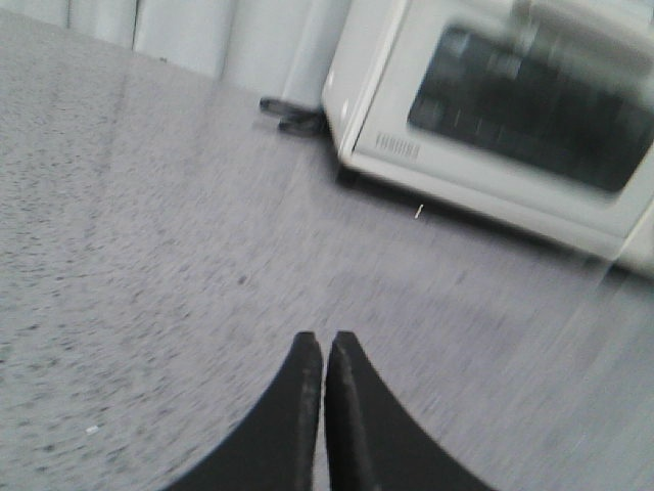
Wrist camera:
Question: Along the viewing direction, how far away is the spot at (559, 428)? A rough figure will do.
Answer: About 0.26 metres from the camera.

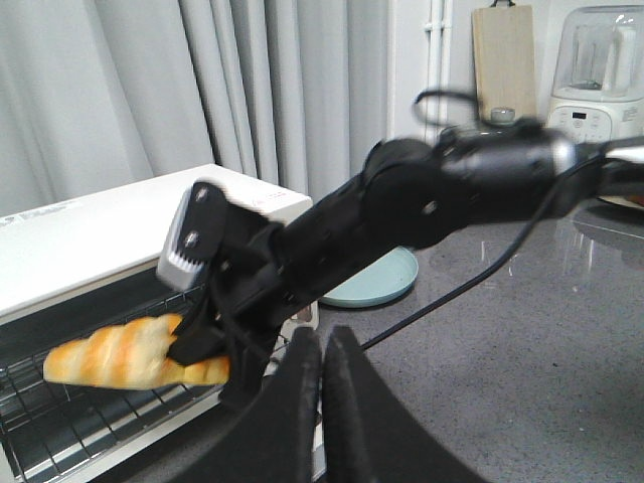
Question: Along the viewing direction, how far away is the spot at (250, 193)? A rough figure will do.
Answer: About 0.56 metres from the camera.

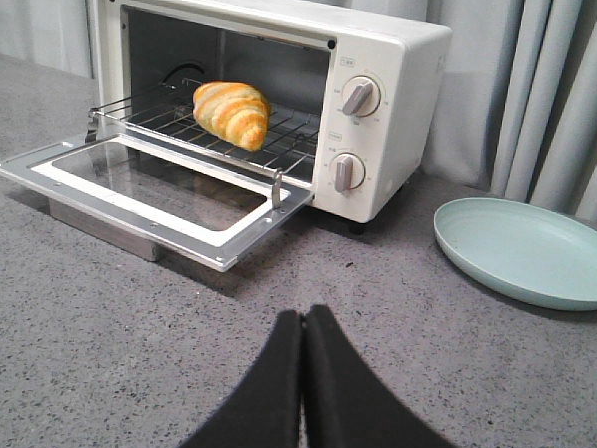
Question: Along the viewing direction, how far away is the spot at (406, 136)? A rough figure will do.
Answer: About 0.52 metres from the camera.

